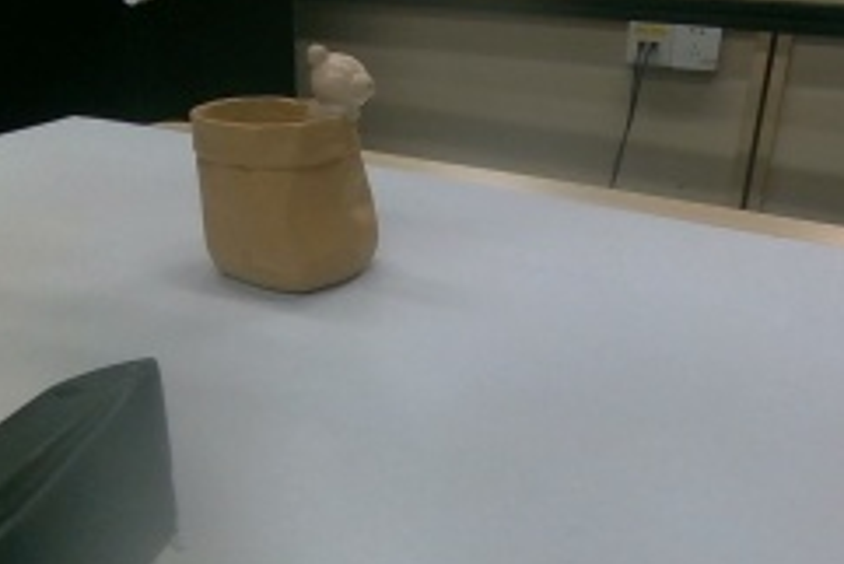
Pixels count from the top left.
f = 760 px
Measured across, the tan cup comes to 0.07 m.
